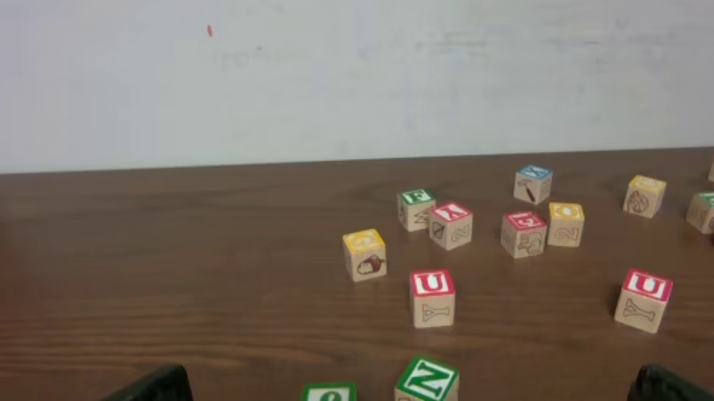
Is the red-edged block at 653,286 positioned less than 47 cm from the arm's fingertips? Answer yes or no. Yes.
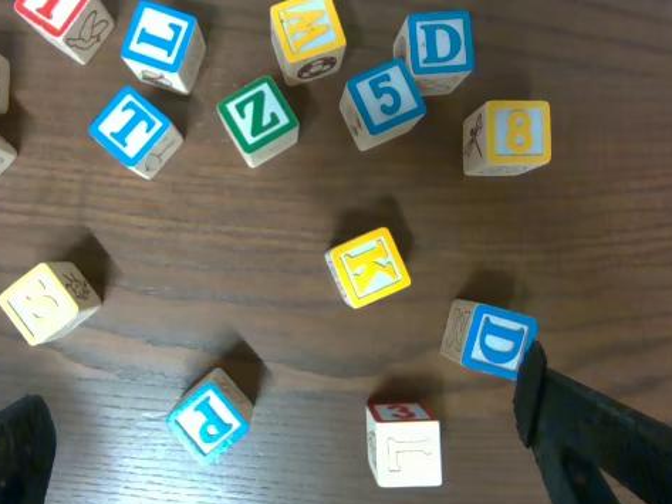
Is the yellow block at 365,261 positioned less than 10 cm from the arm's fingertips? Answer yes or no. No.
